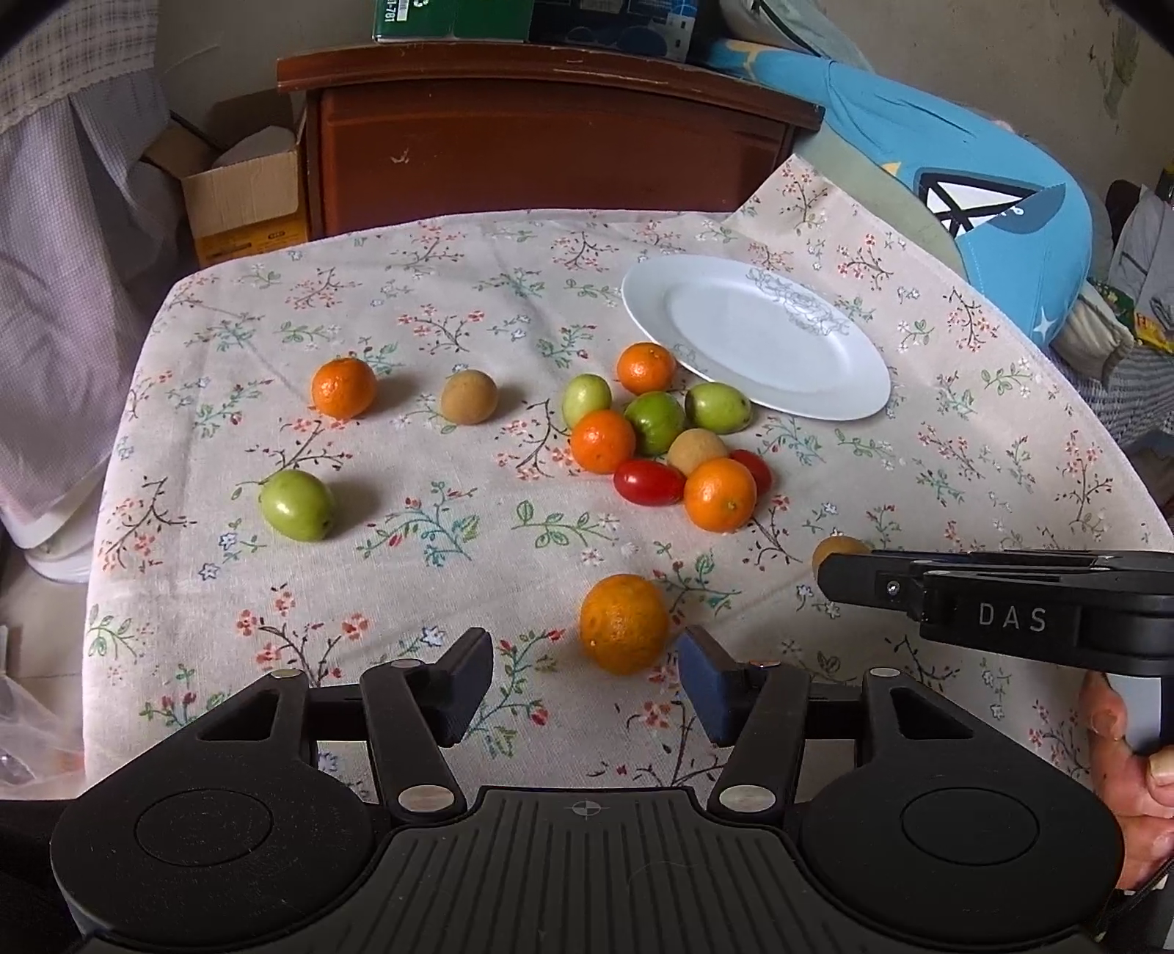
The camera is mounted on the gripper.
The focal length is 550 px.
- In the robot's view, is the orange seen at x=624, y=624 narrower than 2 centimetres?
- nope
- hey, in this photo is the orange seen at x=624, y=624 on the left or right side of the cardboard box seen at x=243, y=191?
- right
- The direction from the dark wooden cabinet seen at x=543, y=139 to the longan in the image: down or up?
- down
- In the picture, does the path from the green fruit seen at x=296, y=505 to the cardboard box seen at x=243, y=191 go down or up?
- up
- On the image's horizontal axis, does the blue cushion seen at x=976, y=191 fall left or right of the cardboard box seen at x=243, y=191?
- right
